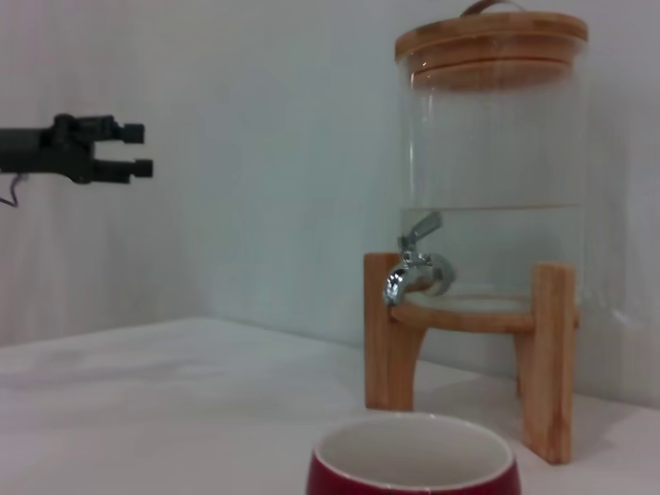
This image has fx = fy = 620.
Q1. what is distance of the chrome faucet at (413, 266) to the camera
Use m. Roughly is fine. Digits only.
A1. 0.48

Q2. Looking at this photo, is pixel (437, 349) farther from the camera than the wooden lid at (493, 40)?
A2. yes

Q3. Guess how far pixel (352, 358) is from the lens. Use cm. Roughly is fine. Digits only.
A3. 79

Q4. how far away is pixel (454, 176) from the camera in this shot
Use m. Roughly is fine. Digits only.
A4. 0.48

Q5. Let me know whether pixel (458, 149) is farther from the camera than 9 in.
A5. yes

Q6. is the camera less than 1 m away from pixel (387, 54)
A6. yes

